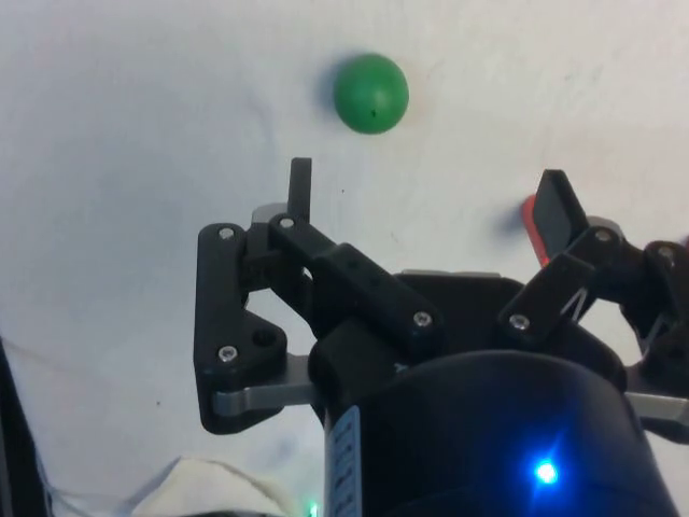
Query: Camera distance of the green ball? No need to be exact.
Result: 14 in
